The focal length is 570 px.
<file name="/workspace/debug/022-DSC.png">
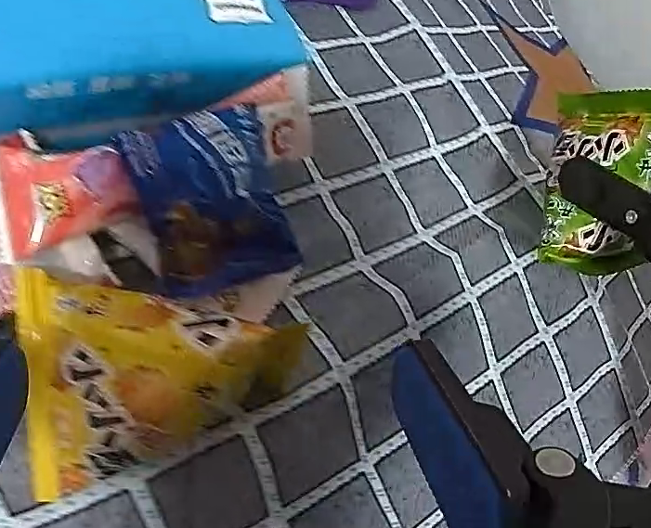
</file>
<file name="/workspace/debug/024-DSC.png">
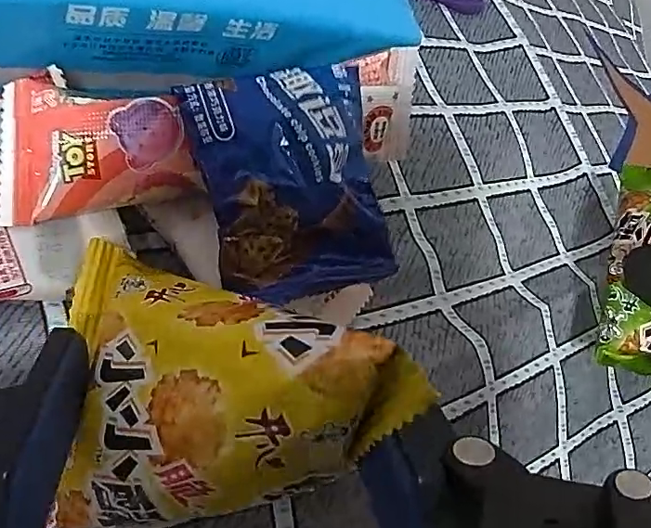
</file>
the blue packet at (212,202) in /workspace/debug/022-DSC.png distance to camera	18 cm
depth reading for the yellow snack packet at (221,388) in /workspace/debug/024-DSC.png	10 cm
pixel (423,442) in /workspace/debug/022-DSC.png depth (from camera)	10 cm
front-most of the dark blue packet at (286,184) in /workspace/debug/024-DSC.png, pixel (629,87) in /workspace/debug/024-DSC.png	the dark blue packet at (286,184) in /workspace/debug/024-DSC.png
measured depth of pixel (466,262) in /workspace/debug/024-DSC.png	21 cm
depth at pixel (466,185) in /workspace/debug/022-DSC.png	30 cm
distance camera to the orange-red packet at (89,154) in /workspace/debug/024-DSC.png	12 cm
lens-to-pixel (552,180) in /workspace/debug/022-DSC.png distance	23 cm
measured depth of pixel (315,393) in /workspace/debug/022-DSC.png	20 cm
